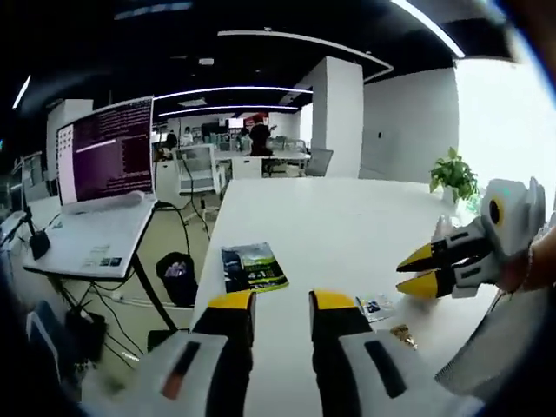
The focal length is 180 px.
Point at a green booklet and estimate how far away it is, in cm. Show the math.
Location: (252, 268)
Opposite edges: (224, 272), (279, 265)
Apparent size = √((279 - 224)² + (272 - 265)²) = 55 px
Physical size ≈ 11.6 cm
Distance from the camera = focal length · physical size / apparent size = 180 · 11.6 / 55 = 38.0 cm
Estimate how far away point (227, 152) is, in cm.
307.6
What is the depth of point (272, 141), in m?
3.97
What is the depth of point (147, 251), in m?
1.52
